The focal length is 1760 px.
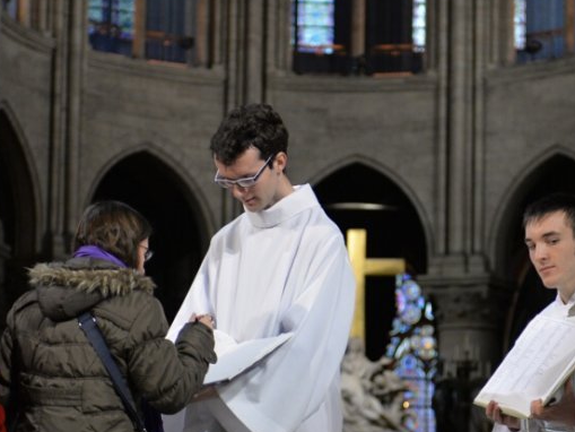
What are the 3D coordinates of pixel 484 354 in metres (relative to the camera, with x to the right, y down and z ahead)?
(2.74, 1.93, 24.46)

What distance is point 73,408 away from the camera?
14.7 ft

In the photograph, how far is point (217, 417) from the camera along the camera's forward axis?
4781 mm

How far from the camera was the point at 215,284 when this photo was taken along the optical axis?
526 cm

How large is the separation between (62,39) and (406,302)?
6.38 m

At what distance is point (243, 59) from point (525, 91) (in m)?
4.11

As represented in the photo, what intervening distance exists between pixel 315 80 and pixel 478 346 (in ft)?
15.3

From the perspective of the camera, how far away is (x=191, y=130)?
25.6 m

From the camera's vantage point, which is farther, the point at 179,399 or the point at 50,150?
the point at 50,150

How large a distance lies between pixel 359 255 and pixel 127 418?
18.5m

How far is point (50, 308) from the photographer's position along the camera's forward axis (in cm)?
450

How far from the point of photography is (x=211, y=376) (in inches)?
185

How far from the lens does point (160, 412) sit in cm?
462

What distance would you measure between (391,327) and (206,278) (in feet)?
70.2

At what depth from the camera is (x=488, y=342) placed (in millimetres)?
24536

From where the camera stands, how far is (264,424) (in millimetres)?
4746

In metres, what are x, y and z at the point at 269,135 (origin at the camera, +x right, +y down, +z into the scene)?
(-0.05, -0.23, 5.01)

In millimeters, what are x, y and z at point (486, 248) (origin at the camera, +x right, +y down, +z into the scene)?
(2833, 457, 25032)

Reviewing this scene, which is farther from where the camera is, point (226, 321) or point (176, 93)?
point (176, 93)

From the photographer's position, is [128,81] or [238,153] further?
[128,81]

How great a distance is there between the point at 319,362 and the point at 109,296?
682 millimetres
